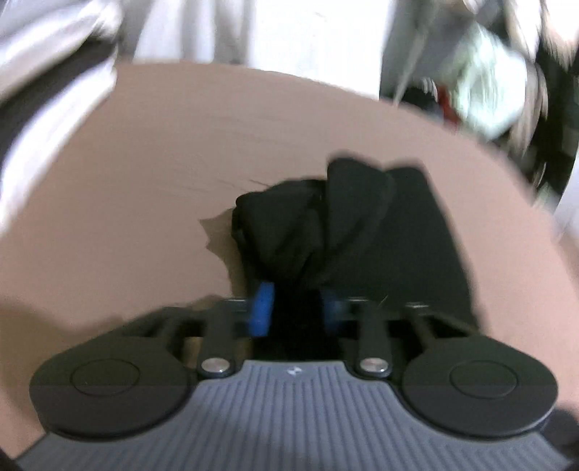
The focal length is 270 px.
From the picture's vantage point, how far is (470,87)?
81.1 cm

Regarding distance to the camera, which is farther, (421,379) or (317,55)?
(317,55)

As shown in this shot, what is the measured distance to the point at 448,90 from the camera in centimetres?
87.2

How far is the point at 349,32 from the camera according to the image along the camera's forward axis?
0.612 metres

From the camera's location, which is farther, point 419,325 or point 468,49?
point 468,49

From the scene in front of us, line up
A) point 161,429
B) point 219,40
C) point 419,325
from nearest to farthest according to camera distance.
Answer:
point 161,429, point 419,325, point 219,40

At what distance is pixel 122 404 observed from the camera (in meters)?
0.042

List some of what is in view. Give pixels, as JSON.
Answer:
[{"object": "black garment", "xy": [362, 232]}]

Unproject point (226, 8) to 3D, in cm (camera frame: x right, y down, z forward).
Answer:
(-16.8, -56.7, 51.2)

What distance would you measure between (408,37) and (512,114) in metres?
0.533

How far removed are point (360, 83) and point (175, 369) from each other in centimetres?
83.2

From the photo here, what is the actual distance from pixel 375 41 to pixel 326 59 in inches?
6.70

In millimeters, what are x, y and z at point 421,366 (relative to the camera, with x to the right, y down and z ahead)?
(32, 34, 56)

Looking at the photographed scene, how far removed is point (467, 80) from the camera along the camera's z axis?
0.793 meters

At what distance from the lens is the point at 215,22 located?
0.544 metres

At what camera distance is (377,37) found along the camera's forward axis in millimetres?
628

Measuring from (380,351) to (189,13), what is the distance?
0.838 m

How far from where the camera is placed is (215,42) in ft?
1.899
